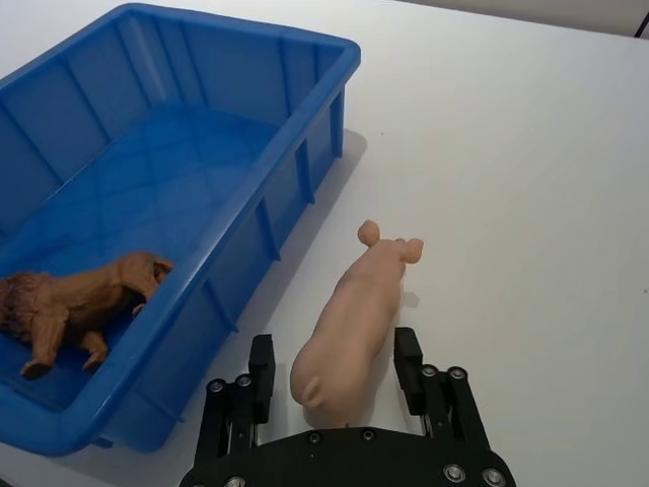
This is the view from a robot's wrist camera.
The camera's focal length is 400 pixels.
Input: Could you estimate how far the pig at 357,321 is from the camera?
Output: Somewhere near 6.0 inches.
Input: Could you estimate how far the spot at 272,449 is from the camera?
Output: Somewhere near 4.3 inches.
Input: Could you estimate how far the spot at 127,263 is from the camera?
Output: Somewhere near 7.7 inches.
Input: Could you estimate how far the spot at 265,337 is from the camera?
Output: Somewhere near 6.5 inches.
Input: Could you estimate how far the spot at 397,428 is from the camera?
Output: Somewhere near 6.9 inches.
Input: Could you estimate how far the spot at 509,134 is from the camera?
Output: Somewhere near 11.4 inches.
